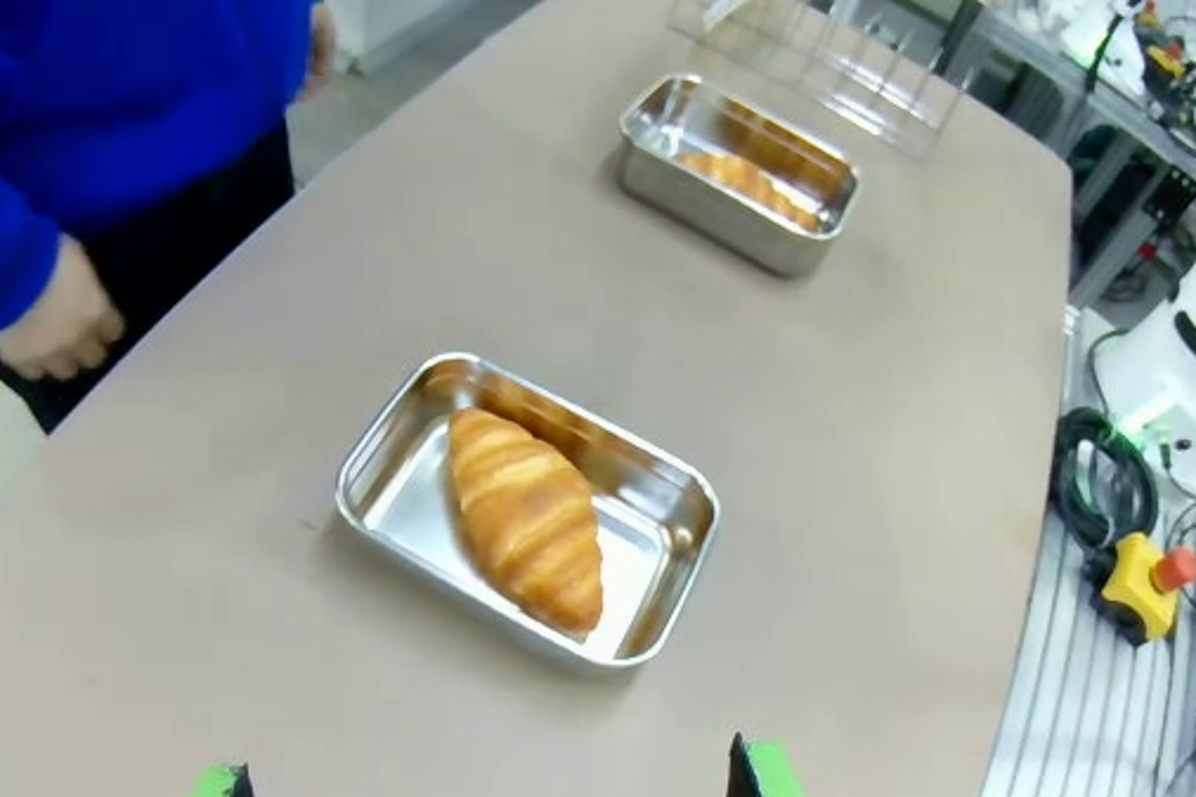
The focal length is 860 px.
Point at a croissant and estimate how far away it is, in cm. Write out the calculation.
Position in the image: (525, 512)
Edges: (459, 527), (594, 515)
Apparent size = sqrt((594 - 459)**2 + (527 - 515)**2) = 136 px
True size ~ 7.2 cm
Depth = focal length * true size / apparent size = 860 * 7.2 / 136 = 45.5 cm
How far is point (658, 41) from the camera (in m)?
0.76
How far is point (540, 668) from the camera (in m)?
0.46
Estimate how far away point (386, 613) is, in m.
0.46
